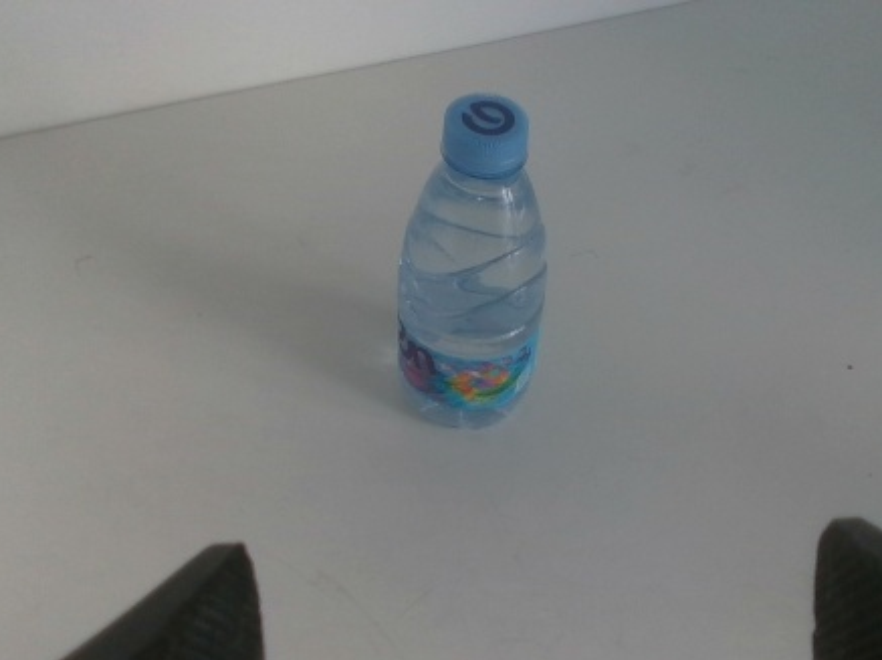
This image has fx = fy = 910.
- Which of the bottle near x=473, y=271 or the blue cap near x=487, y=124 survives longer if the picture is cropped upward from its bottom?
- the blue cap
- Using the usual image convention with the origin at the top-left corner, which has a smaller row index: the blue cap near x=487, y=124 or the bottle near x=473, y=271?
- the blue cap
